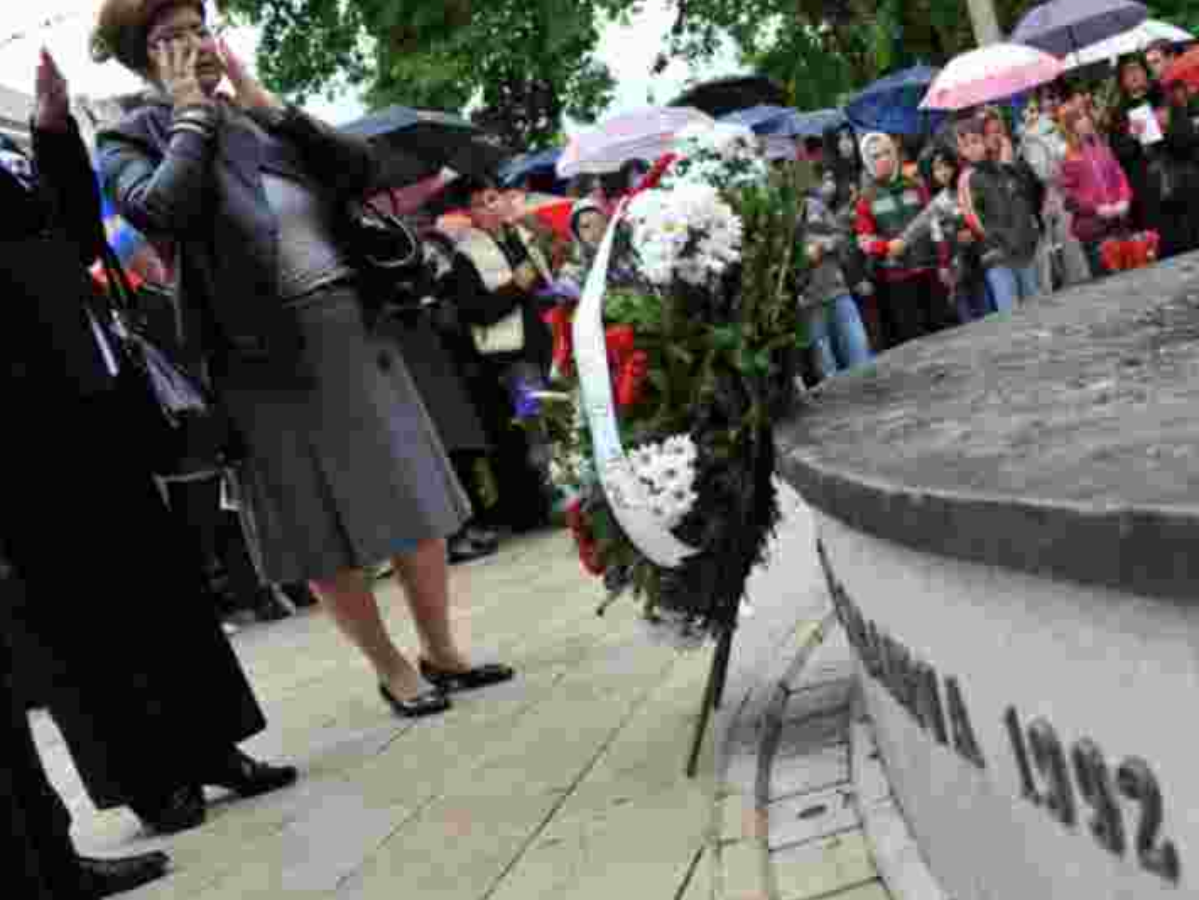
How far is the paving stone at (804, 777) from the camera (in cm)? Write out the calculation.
Opposite edges: (770, 778), (848, 767)
Physical size ≈ 19.1 cm
Apparent size = √((848 - 770)² + (778 - 767)²) = 79 px
Focal length ≈ 1760 px
Distance from the camera = focal length · physical size / apparent size = 1760 · 19.1 / 79 = 425.5 cm
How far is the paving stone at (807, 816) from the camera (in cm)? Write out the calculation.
Opposite edges: (767, 824), (855, 807)
Physical size ≈ 19.6 cm
Apparent size = √((855 - 767)² + (824 - 807)²) = 90 px
Distance from the camera = focal length · physical size / apparent size = 1760 · 19.6 / 90 = 383.3 cm
